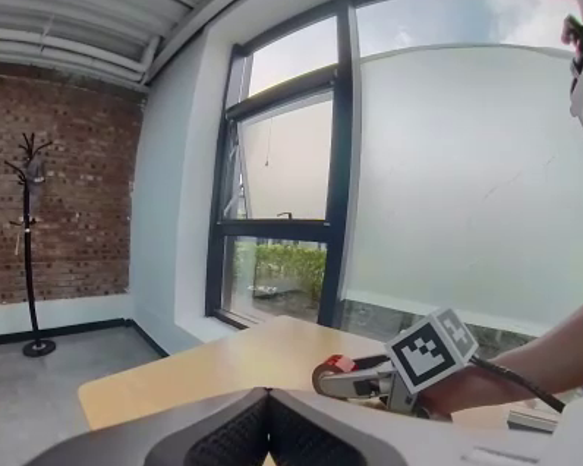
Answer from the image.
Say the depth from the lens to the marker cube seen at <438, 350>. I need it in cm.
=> Approx. 19.1 cm
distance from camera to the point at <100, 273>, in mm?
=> Approx. 1699 mm
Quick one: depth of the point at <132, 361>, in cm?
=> Approx. 128.6 cm
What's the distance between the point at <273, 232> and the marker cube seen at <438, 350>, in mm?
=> Approx. 1104 mm
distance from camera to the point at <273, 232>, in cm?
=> Approx. 125.6 cm
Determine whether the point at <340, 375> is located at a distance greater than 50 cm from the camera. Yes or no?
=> No
